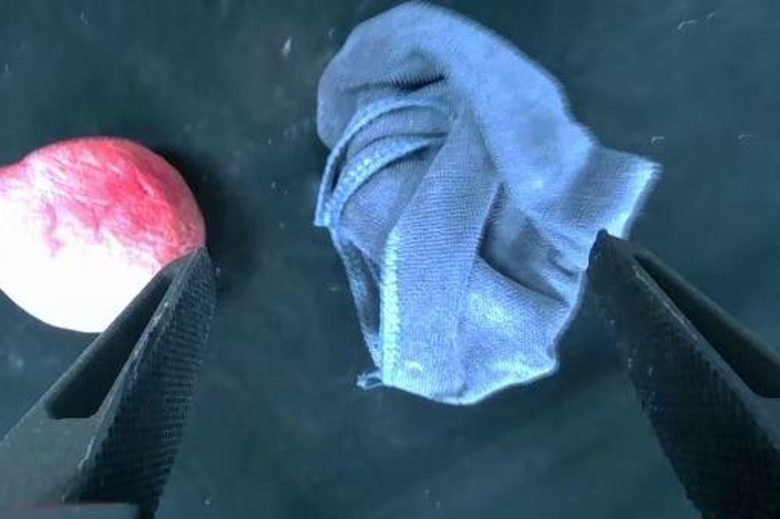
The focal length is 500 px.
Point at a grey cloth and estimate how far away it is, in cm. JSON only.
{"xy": [474, 189], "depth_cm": 15.8}
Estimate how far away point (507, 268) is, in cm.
17.5
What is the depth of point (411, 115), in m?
0.16
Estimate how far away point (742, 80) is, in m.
0.21
